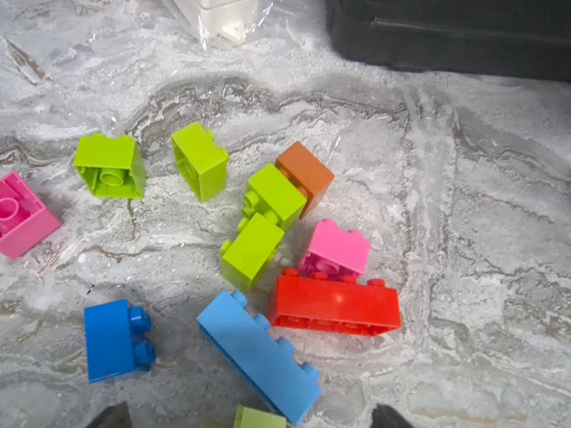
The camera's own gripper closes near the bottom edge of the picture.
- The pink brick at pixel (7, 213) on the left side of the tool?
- yep
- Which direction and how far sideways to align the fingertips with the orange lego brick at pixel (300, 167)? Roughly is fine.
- Just about 3 centimeters right.
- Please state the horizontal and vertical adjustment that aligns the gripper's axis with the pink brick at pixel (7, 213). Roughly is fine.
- It's 14 centimeters left and 3 centimeters up in the gripper's frame.
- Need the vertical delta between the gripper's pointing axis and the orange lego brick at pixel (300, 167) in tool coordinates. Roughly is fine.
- Around 5 centimeters up, I think.
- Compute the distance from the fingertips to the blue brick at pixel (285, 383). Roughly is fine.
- Around 5 centimeters, I'd say.
